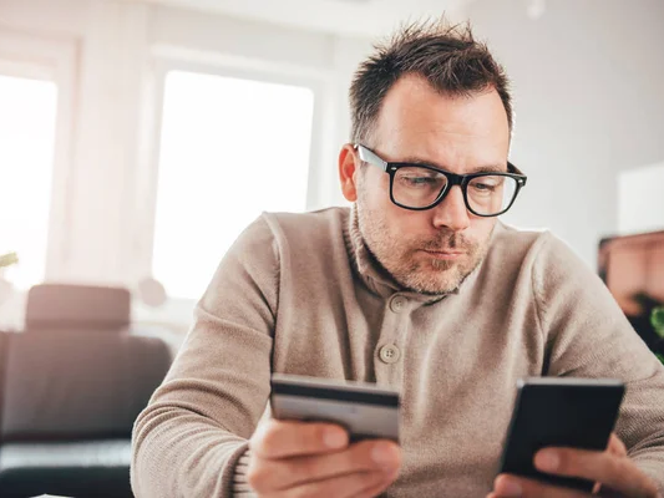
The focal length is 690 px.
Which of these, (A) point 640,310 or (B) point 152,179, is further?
(B) point 152,179

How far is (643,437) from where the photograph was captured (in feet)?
3.53

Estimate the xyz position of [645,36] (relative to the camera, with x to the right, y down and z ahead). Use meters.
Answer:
(1.24, -0.84, 2.68)

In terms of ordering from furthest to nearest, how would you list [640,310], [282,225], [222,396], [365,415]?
[640,310] → [282,225] → [222,396] → [365,415]

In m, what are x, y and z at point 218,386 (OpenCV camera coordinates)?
(-0.17, 0.21, 1.04)

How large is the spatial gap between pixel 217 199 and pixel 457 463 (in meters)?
3.96

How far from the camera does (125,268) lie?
15.2 ft

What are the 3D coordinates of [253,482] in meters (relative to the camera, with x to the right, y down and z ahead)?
(-0.08, 0.24, 0.70)

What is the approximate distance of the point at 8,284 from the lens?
3.98 meters

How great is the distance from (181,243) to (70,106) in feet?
3.84

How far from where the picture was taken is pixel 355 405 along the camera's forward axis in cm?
62

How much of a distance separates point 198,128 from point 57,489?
2969 mm

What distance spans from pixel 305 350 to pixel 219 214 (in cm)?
380

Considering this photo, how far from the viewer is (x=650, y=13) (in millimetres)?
2674

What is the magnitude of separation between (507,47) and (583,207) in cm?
129

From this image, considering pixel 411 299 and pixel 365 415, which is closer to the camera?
pixel 365 415

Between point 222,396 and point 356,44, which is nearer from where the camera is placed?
point 222,396

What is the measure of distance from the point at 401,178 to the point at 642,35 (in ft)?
6.67

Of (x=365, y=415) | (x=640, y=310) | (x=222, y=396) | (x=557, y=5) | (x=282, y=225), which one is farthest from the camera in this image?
(x=557, y=5)

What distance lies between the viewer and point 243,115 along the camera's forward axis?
4960 mm

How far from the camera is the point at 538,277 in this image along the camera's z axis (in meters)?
1.27

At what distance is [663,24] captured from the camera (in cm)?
258

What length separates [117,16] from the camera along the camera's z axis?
15.1ft
